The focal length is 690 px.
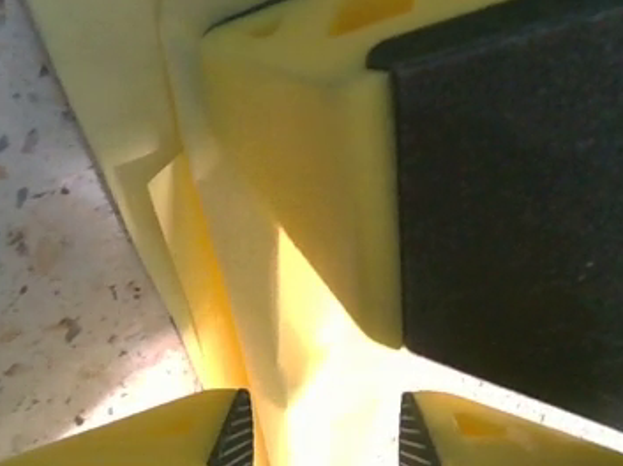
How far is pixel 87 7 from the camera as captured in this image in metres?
0.085

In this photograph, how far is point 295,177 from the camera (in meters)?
0.071

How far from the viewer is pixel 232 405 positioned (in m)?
0.085

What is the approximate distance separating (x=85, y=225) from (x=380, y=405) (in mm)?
78

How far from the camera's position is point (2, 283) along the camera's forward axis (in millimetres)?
88

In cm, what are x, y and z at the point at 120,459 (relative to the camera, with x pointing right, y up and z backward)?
(-2.0, -2.3, -7.3)

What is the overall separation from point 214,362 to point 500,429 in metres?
0.051

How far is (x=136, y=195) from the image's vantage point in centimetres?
9.7

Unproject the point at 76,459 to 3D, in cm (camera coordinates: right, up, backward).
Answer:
(-2.4, -2.3, -7.2)

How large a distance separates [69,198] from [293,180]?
35mm

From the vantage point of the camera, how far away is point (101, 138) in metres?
0.091

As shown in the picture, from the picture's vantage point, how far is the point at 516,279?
6.1cm

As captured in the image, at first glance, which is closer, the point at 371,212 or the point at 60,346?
the point at 371,212

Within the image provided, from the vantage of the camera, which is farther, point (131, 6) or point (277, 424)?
point (277, 424)

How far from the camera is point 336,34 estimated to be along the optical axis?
6.8 centimetres

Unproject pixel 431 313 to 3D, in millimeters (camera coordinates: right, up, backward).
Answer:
(12, -8, -68)

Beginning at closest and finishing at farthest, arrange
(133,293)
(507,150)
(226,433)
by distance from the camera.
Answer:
(507,150)
(226,433)
(133,293)

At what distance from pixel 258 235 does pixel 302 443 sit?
0.145ft

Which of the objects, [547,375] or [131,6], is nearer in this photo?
[547,375]

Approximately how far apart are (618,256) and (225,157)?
61 millimetres

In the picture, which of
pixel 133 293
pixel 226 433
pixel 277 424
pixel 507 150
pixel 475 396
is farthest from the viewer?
pixel 475 396

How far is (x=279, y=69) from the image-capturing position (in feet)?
0.211

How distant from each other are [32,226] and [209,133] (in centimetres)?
2.7
